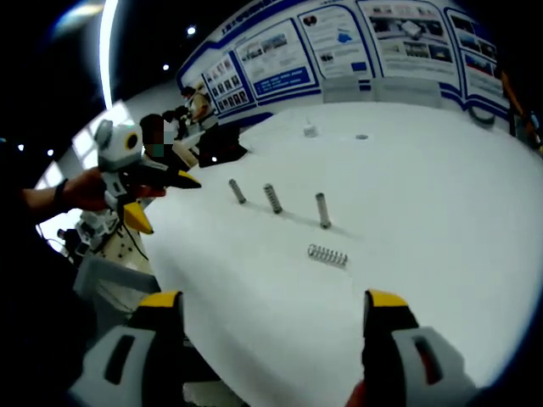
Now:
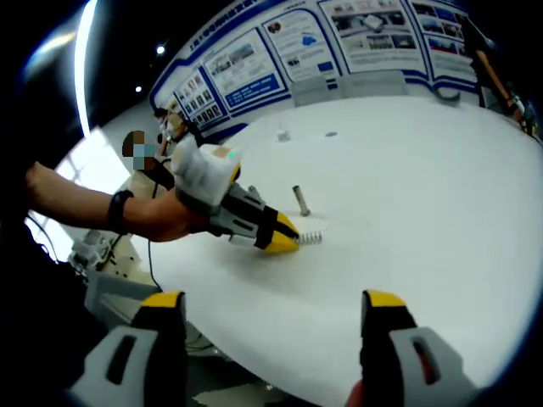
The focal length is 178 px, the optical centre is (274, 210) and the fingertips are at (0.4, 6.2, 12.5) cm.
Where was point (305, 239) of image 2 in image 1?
[321, 255]
